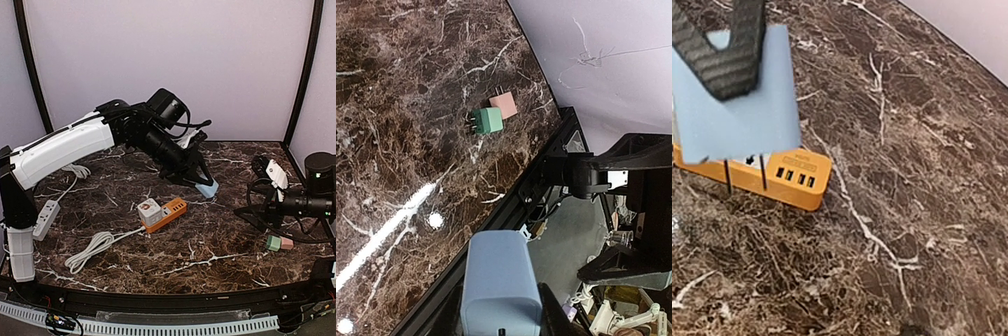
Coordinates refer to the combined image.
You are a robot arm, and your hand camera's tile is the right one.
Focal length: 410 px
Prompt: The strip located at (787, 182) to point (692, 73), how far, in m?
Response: 0.27

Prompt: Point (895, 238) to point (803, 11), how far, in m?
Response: 0.39

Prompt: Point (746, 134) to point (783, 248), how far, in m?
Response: 0.27

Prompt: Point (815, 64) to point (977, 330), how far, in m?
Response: 0.38

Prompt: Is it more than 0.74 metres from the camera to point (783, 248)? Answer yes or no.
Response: No.

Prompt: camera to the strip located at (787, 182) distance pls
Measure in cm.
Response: 39

